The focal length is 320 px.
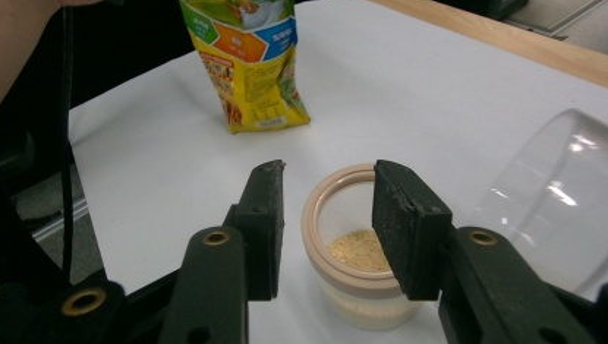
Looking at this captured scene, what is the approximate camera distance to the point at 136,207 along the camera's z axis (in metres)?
0.337

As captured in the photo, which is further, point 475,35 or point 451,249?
point 475,35

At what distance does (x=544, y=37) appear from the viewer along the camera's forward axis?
1.399 feet

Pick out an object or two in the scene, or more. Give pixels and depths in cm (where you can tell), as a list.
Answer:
- clear dome [558, 188]
- jar [353, 249]: 26.0 cm

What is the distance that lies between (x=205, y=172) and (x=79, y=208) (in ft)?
3.767

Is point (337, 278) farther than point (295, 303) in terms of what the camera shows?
No

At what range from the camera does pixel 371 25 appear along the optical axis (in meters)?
0.485

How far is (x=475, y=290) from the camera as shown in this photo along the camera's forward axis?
5.7 centimetres

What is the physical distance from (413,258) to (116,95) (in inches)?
20.53

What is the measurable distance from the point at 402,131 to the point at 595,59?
0.272 metres

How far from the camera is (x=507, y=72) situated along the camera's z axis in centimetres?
36.8

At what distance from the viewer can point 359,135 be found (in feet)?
1.132

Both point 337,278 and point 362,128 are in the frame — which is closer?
point 337,278

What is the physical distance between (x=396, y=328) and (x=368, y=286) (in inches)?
3.66

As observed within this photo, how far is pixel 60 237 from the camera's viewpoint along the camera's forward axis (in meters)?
1.133

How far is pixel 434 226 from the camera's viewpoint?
74 millimetres

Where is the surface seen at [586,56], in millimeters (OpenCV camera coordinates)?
(350, -143, 391)

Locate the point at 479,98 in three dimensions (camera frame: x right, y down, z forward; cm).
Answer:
(19.4, -8.1, 34.9)
